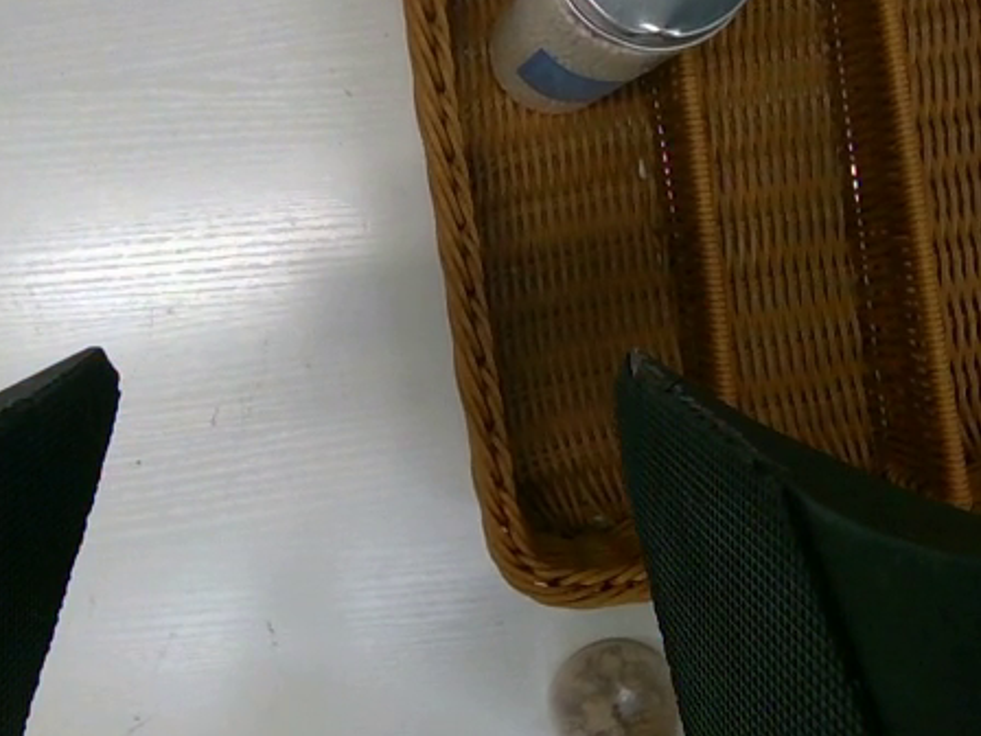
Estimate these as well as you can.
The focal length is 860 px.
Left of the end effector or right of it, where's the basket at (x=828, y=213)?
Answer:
Confirmed: right.
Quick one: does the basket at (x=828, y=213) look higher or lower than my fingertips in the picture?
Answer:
In the picture, the basket at (x=828, y=213) appears higher than the fingertips.
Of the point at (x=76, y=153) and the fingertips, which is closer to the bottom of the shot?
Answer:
The fingertips are nearer the bottom of the shot than the point at (x=76, y=153).
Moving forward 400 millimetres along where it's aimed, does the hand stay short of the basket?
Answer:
No
